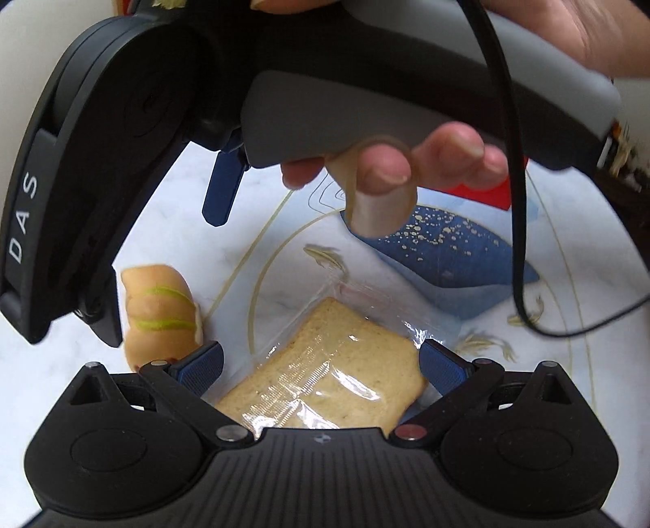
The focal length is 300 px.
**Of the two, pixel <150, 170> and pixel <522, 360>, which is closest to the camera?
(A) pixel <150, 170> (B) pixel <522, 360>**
A

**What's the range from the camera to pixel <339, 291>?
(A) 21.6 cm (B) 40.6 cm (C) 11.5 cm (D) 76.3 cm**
A

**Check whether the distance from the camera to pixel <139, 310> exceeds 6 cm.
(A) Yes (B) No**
A

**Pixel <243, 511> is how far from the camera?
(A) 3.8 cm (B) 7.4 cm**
A

